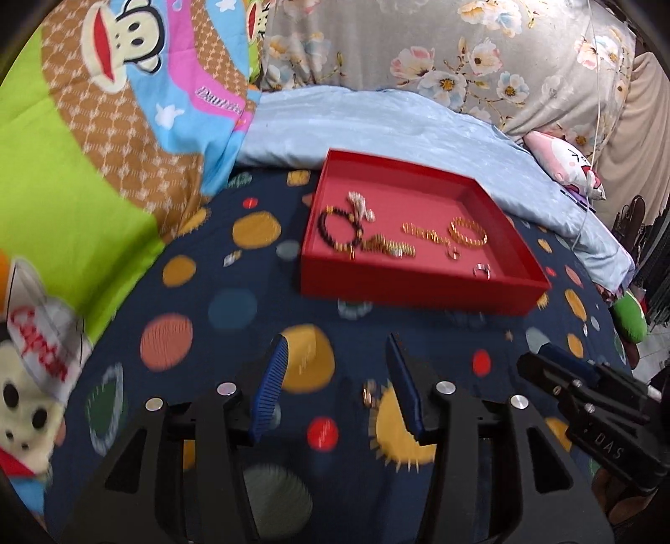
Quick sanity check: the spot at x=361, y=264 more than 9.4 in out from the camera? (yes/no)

No.

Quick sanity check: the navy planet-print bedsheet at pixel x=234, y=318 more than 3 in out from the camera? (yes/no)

Yes.

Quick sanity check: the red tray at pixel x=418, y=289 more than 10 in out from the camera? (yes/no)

No.

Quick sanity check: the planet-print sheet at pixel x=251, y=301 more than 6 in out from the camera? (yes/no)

Yes.

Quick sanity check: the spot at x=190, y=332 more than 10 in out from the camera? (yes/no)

No.

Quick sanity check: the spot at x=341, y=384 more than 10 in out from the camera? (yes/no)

No.

